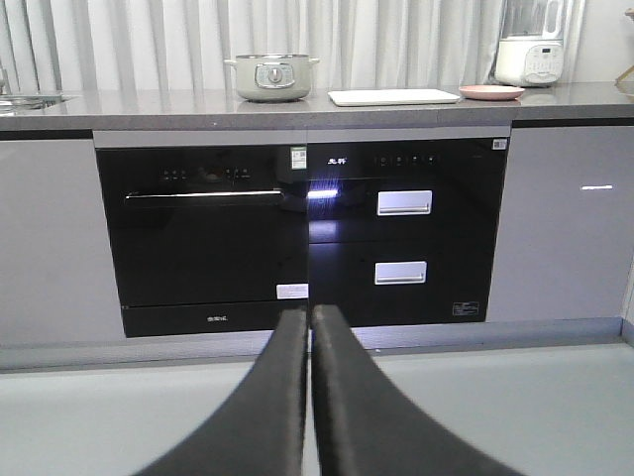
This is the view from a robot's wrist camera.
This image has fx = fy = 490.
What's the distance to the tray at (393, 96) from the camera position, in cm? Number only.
154.9
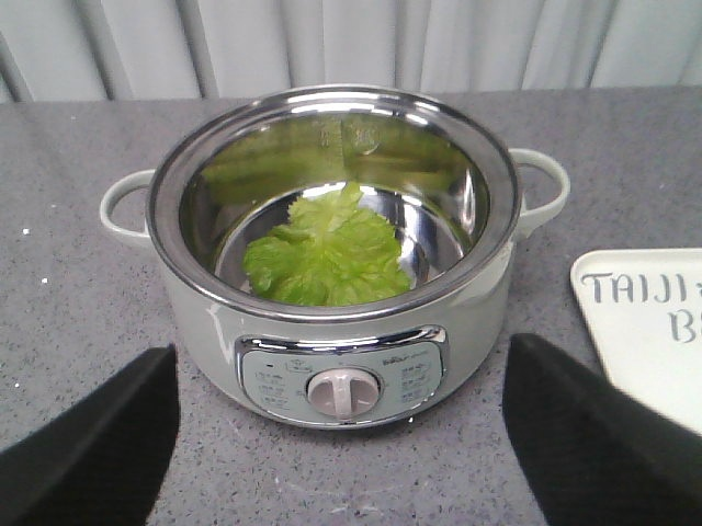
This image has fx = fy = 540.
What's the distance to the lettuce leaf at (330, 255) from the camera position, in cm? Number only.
39.1
